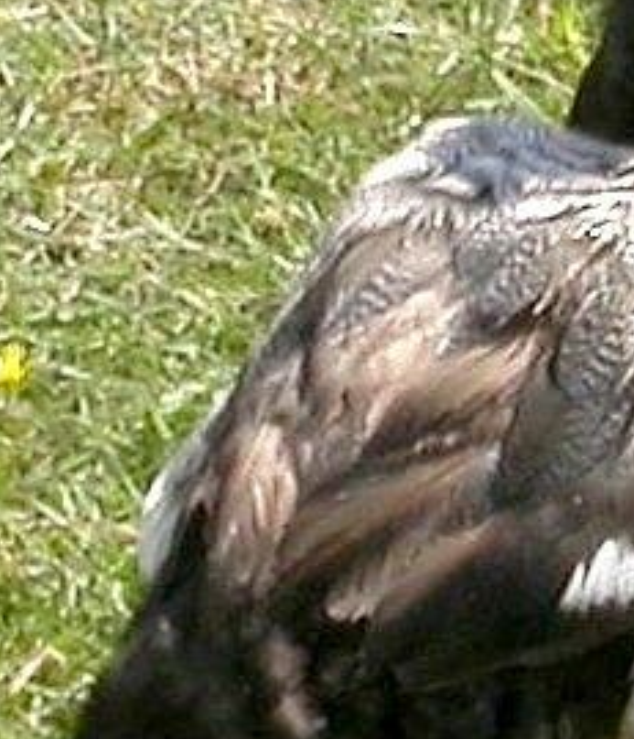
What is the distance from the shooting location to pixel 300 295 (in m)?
4.26

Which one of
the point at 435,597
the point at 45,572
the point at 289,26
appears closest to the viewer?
the point at 435,597

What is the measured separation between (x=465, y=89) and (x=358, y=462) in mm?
1562

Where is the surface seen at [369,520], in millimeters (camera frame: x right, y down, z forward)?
(49, 143, 3916)

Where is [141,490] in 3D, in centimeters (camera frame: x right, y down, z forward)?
(-21, 14, 483)

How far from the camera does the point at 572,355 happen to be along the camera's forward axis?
401cm

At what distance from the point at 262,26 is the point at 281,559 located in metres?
1.75

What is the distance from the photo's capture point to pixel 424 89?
5.45 meters

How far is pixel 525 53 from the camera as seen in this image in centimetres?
550

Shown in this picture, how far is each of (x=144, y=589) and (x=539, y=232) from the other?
57 centimetres

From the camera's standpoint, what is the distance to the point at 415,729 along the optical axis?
3.97 meters

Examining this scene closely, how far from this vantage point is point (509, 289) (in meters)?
4.09

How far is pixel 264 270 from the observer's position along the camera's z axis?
5.18 metres

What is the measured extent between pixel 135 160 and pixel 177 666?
155cm

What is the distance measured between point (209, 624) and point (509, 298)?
45 centimetres

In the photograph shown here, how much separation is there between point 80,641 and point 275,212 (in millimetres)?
881

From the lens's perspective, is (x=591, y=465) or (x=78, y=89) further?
(x=78, y=89)

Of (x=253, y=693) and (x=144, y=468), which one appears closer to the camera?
(x=253, y=693)

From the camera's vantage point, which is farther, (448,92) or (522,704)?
(448,92)

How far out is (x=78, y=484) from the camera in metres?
4.82

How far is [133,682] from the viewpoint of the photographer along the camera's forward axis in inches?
155

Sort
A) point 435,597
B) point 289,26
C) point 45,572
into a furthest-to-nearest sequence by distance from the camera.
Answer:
point 289,26
point 45,572
point 435,597

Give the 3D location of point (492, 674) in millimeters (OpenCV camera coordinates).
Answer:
(168, 292, 3958)
